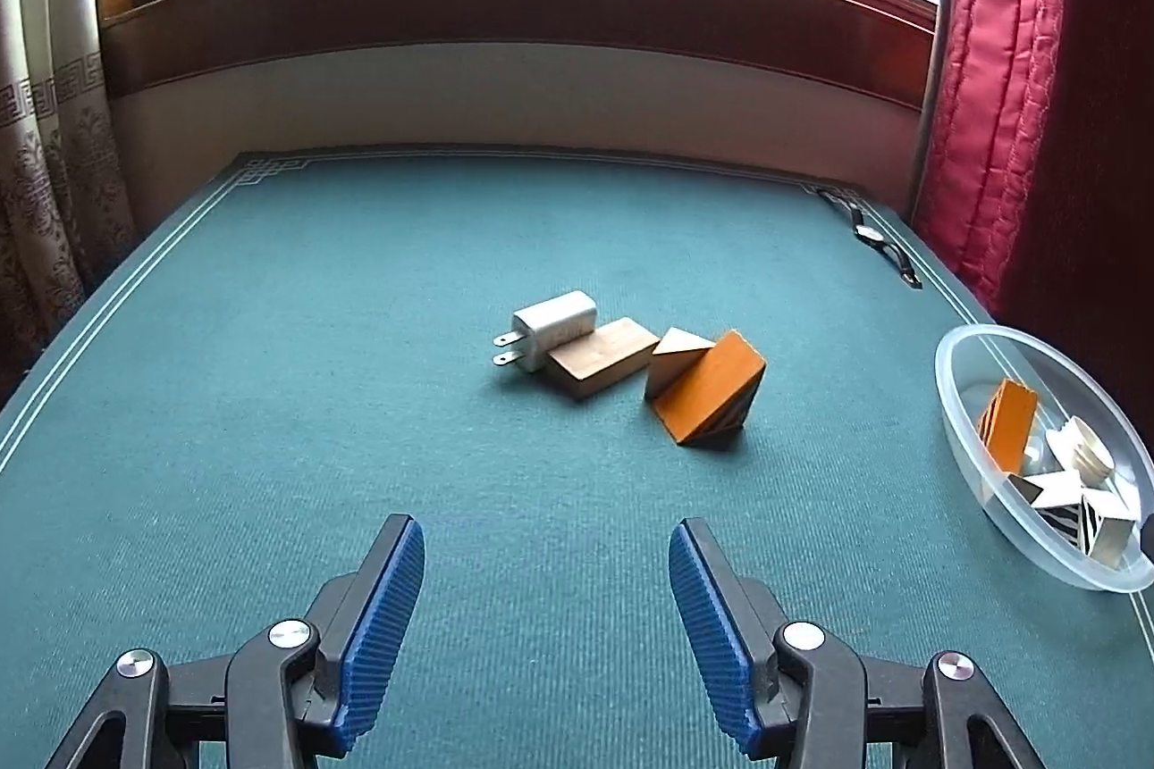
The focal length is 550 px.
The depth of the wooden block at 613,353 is 289 millimeters.
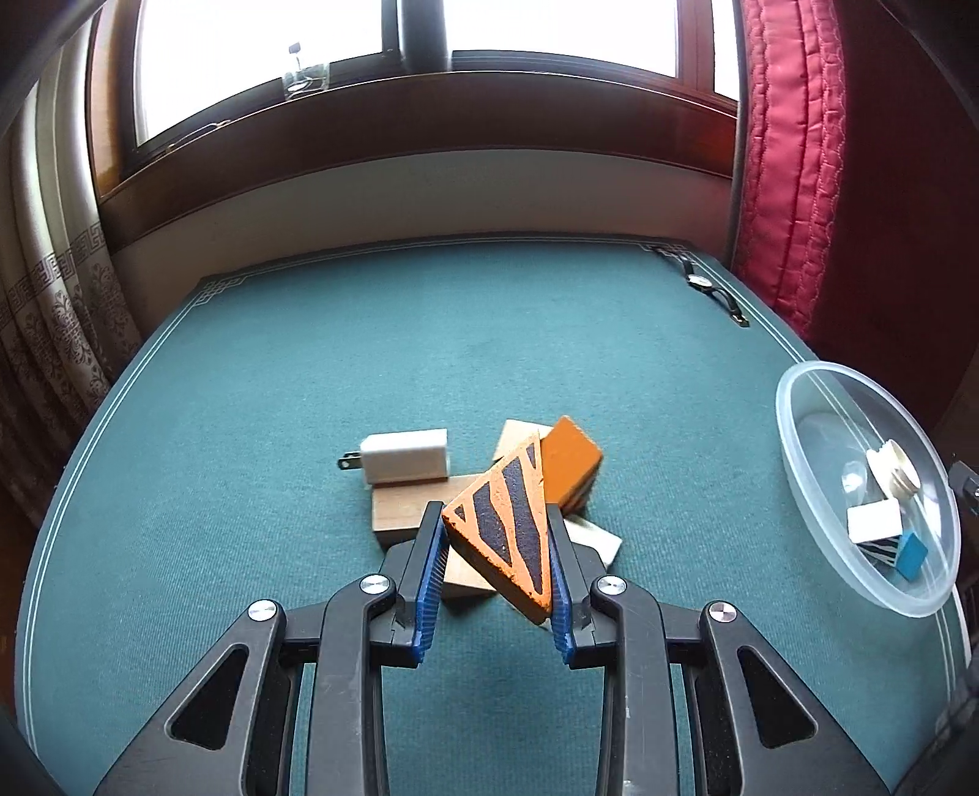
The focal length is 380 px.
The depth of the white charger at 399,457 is 178 millimeters.
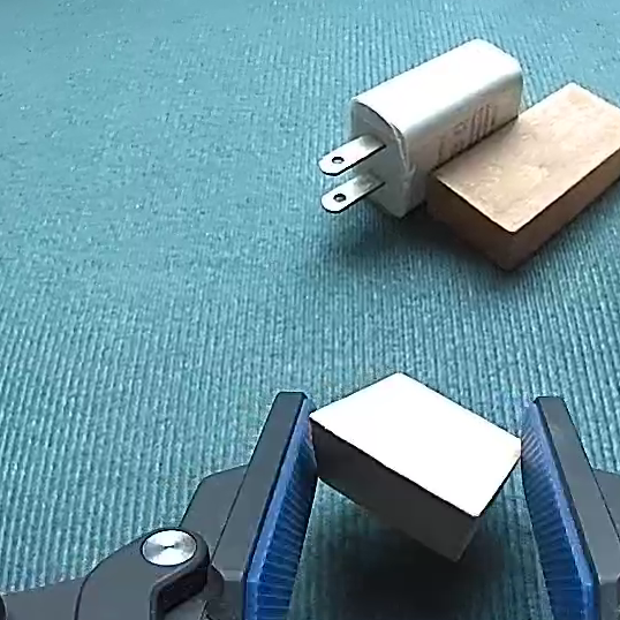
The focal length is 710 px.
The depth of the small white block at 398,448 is 105 millimeters.
